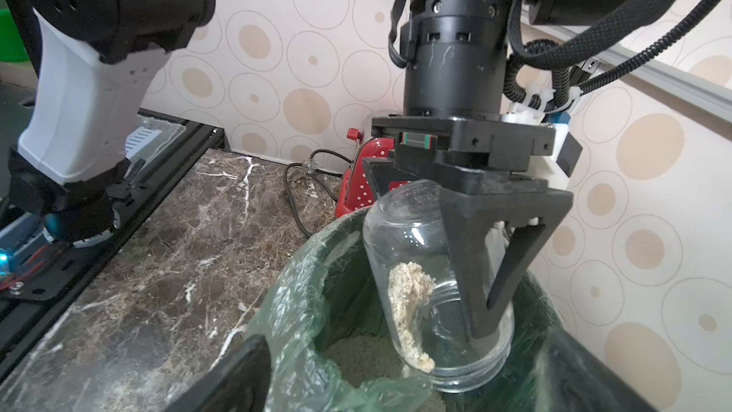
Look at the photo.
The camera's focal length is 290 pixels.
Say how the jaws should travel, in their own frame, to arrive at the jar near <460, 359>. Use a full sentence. Reaching the jar near <460, 359> means the fingers travel 3.0 cm to the right, 7.0 cm down and 4.2 cm forward.
